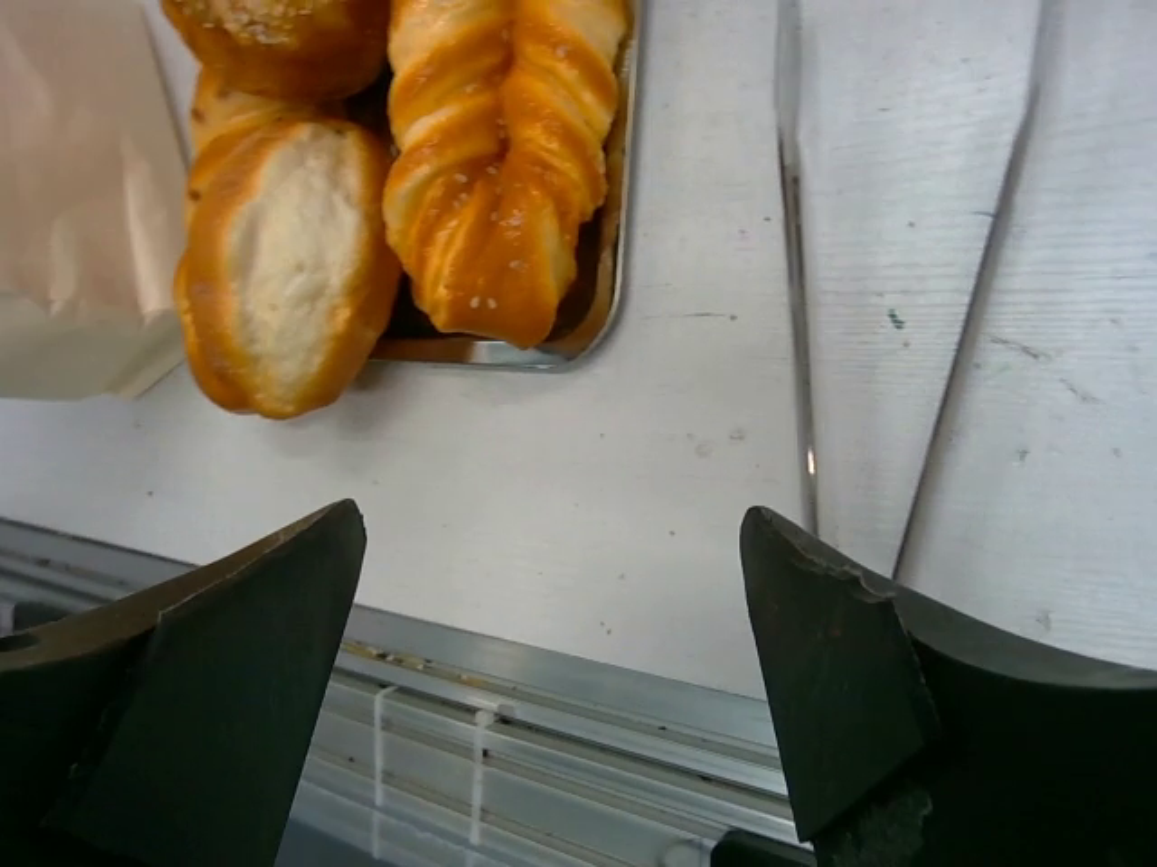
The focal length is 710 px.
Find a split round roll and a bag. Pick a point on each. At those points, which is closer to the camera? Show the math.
Split round roll: pixel (286, 275), depth ≈ 30.4 cm
Bag: pixel (91, 152), depth ≈ 40.3 cm
Comparison: 30.4 < 40.3
Closer: split round roll
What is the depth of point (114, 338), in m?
0.416
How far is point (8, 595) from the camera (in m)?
0.621
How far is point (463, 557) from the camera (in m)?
0.360
